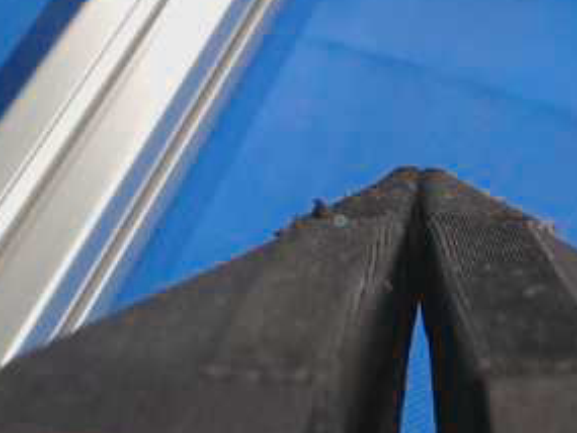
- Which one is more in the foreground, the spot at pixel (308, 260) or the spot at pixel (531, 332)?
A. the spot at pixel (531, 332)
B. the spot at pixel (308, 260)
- A
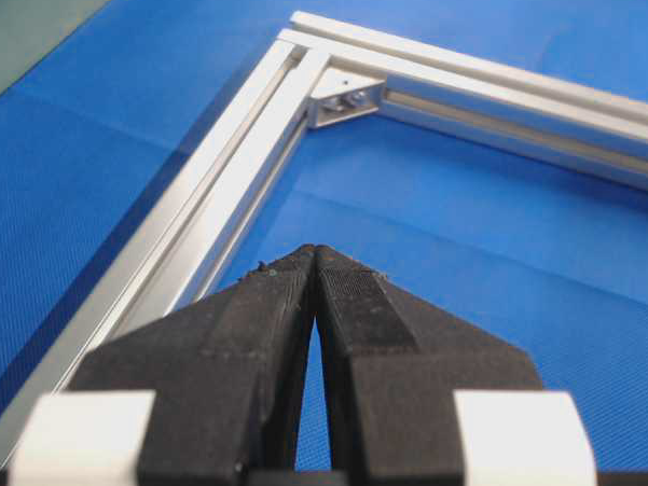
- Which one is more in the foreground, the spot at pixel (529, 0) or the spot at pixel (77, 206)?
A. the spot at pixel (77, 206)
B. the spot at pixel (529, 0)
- A
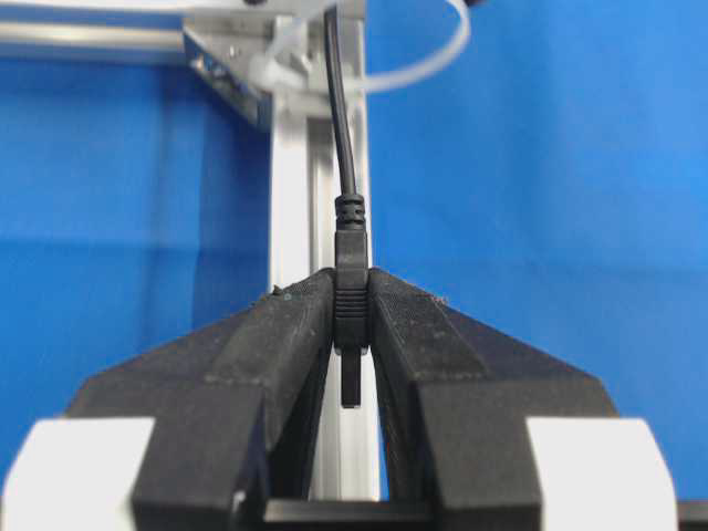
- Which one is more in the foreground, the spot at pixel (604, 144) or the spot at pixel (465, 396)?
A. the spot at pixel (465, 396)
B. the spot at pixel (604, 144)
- A
